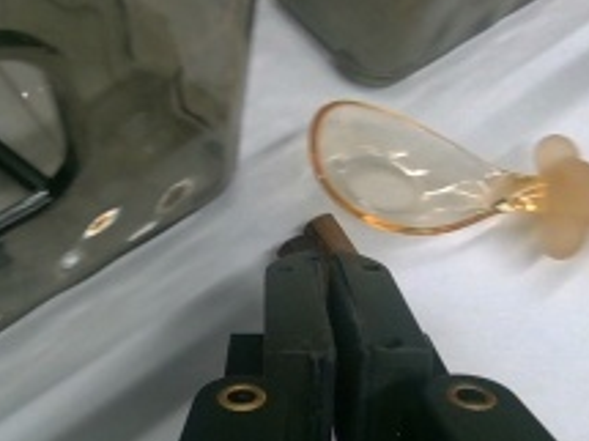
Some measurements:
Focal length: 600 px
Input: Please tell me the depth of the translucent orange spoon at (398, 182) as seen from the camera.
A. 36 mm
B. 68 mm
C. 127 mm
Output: C
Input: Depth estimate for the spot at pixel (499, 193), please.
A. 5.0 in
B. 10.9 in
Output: A
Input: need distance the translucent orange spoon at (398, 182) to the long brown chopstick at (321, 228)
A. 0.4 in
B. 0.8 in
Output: B
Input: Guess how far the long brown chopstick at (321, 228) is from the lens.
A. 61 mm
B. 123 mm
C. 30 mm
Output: B
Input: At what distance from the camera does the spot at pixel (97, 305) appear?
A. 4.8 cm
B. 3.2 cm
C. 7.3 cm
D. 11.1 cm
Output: D
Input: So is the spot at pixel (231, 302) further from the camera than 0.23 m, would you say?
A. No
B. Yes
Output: A
